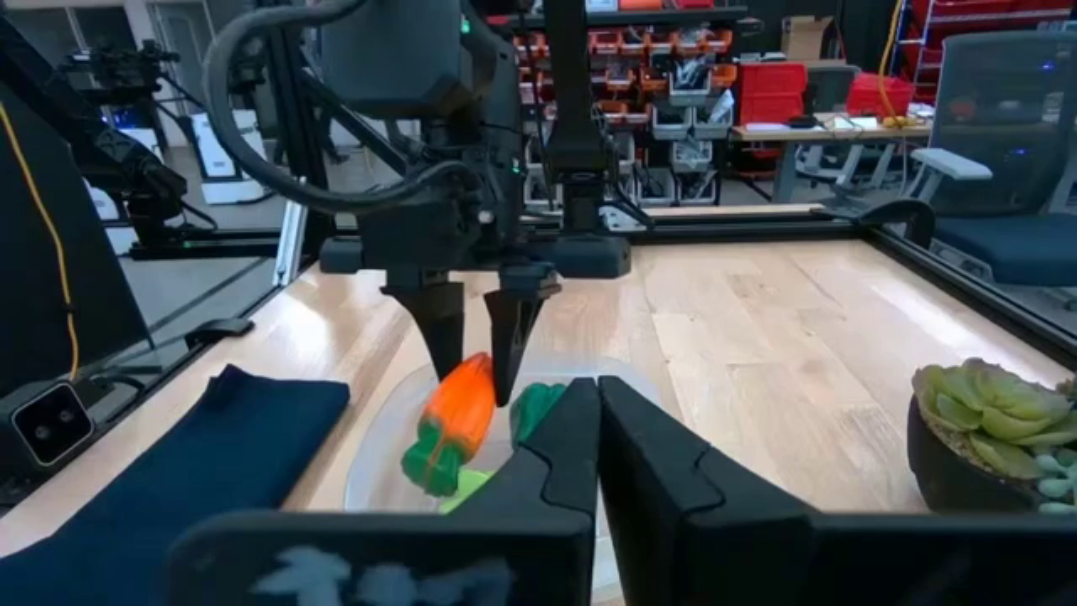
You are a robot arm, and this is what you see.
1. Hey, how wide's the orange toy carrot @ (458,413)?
It's about 0.038 m across.
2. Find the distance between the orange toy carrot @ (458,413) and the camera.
Looks like 0.299 m.
